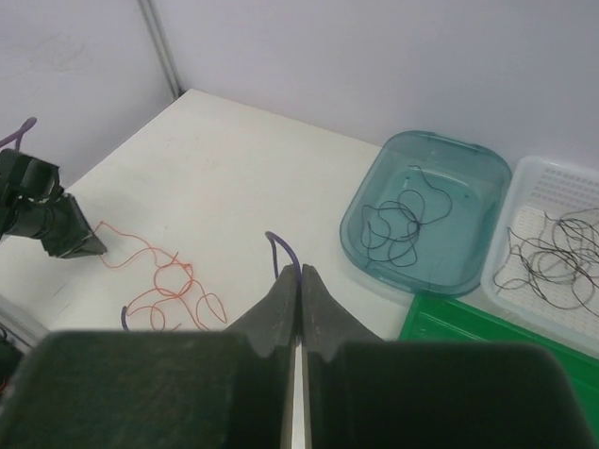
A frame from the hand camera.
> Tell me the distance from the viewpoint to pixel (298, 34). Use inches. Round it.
31 in.
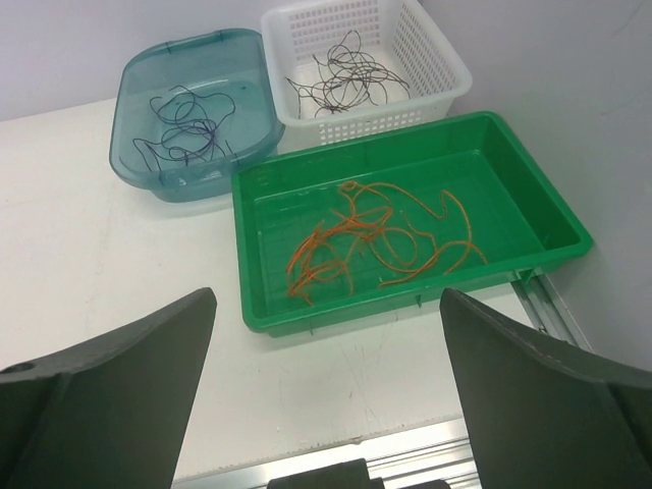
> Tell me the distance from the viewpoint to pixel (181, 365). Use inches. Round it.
5 in.
